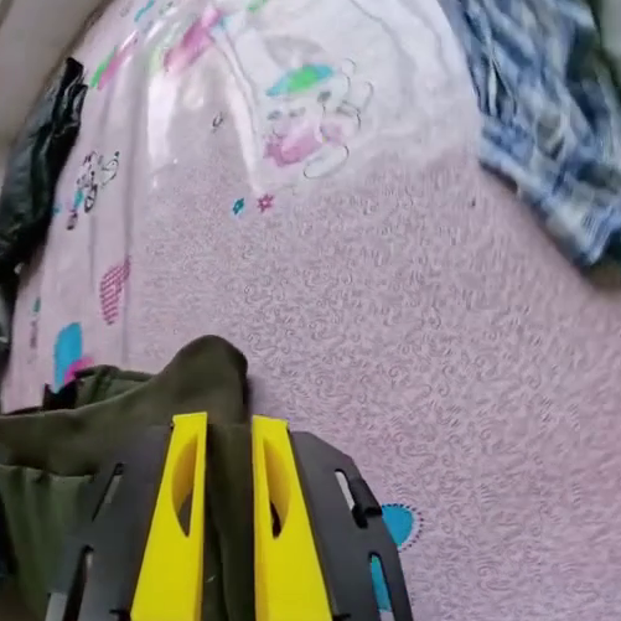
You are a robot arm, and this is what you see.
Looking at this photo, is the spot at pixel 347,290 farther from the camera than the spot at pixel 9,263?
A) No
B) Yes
A

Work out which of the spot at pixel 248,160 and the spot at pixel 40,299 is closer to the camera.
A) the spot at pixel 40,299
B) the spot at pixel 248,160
B

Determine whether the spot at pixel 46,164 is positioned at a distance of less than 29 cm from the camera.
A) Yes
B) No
B

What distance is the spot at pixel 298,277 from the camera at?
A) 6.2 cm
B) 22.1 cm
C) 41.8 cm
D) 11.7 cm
B

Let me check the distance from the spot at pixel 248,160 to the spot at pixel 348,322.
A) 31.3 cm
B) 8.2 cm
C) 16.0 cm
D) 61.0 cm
C

